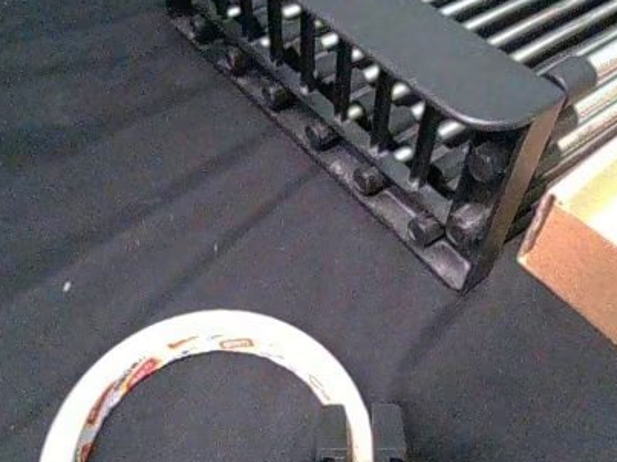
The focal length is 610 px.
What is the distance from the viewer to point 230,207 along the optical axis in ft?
0.802

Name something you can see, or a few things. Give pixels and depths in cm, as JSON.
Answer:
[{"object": "tape", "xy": [201, 436], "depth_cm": 18.6}]

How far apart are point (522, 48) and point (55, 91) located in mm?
228

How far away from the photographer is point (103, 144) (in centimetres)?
26.8

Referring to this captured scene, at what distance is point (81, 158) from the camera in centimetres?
26.2

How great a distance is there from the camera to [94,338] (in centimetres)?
20.7

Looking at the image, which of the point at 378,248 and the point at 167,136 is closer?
the point at 378,248

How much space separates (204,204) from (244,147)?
0.118ft

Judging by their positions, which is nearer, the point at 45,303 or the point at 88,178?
the point at 45,303

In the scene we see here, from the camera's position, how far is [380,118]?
0.731ft

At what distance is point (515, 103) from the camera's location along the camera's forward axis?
0.486ft

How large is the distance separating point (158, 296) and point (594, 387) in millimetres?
153

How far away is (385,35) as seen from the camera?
0.167 m

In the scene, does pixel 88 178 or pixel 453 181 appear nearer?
pixel 453 181

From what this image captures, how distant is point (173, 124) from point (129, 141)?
21 mm

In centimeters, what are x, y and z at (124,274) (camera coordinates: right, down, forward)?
(-6.7, 1.6, 22.4)

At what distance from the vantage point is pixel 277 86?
27.0cm

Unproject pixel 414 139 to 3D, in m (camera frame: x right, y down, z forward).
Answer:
(0.044, -0.038, 0.248)
